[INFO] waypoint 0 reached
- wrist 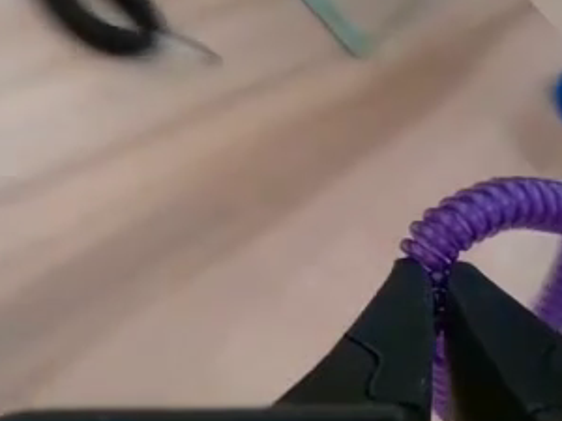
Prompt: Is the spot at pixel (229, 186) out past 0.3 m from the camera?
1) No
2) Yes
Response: 1

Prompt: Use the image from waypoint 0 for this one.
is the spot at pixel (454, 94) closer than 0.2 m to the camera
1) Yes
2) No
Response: 2

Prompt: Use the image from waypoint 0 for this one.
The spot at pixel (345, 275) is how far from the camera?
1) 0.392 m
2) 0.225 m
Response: 2

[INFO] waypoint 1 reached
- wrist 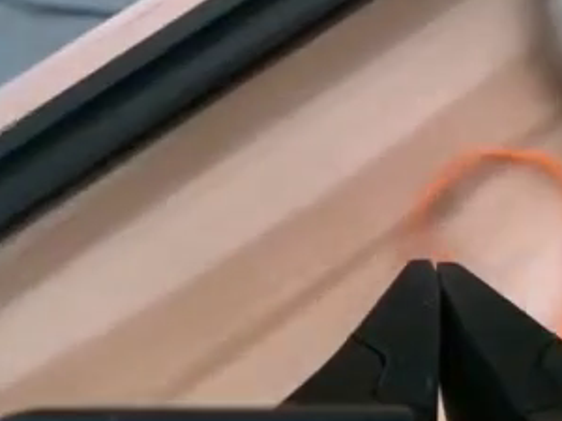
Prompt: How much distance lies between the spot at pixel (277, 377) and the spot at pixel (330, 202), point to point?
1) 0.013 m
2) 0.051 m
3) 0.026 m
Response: 2

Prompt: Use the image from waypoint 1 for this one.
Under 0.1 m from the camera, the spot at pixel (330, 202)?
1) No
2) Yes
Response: 1

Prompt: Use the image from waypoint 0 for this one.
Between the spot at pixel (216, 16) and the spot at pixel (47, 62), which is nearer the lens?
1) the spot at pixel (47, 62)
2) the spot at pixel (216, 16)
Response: 1

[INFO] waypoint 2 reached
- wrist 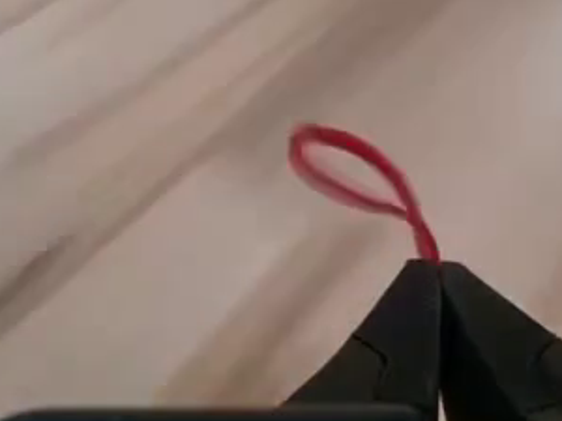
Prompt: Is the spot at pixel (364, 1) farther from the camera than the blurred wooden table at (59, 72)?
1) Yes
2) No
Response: 1

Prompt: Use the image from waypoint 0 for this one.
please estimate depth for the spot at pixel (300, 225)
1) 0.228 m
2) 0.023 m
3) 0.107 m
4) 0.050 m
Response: 1

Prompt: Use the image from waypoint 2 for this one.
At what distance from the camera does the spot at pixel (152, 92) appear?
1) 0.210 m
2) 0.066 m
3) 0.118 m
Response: 1

